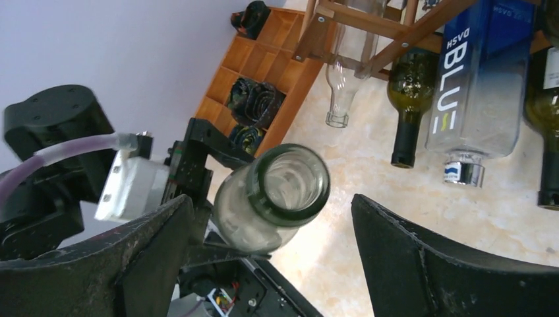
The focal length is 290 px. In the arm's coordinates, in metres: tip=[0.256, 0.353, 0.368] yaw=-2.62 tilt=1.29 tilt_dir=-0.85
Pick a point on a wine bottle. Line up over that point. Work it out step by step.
Wine bottle: at (542, 89)
Where the gripper would land: (408, 244)
Offset right in the picture ~ 0.174 m
Offset up in the picture ~ 0.140 m
Picture right, in the arm's axes = (cos(yaw), sin(yaw)) = (cos(-2.62), sin(-2.62)) = (-0.867, -0.498)
Picture up, in the arm's axes = (-sin(yaw), cos(yaw)) = (0.498, -0.867)
Move = offset right * picture right + offset up * picture up = 0.174 * (-0.867, -0.498) + 0.140 * (0.498, -0.867) = (-0.081, -0.208) m
Target = tip + move = (0.256, 0.353) + (-0.081, -0.208) = (0.175, 0.145) m
Length of the move = sqrt((-0.081)**2 + (-0.208)**2) = 0.223 m
Lined up before the move (within 0.02 m)? 0.223 >= 0.02, so no
